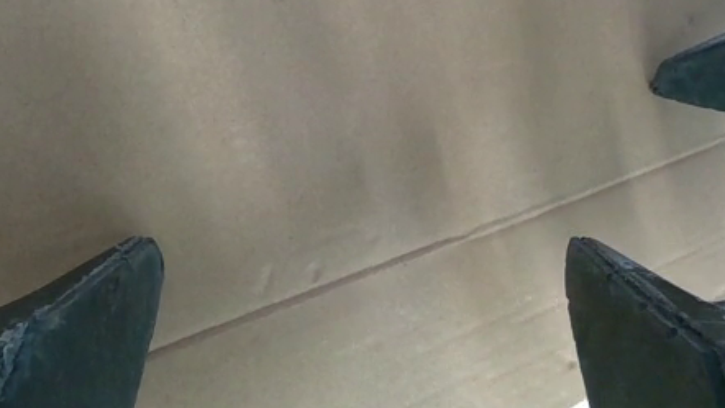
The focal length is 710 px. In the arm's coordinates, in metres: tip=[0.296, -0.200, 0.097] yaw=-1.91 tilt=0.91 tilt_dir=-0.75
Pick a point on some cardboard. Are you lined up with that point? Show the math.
Cardboard: at (263, 13)
Spot straight below the gripper: (314, 241)
Gap right in the image ~ -0.013 m
Gap up in the image ~ 0.053 m
Image right, in the arm's axes = (cos(yaw), sin(yaw)) = (cos(-1.91), sin(-1.91)) = (-0.333, -0.943)
Image up, in the arm's axes = (-sin(yaw), cos(yaw)) = (0.943, -0.333)
Move = gap right * image right + gap up * image up = -0.013 * (-0.333, -0.943) + 0.053 * (0.943, -0.333) = (0.054, -0.005) m
Target = tip + move = (0.296, -0.200) + (0.054, -0.005) = (0.350, -0.205) m
Distance to move = sqrt(0.054**2 + (-0.005)**2) = 0.054 m
Lined up (within 0.02 m)? 0.054 >= 0.02, so no
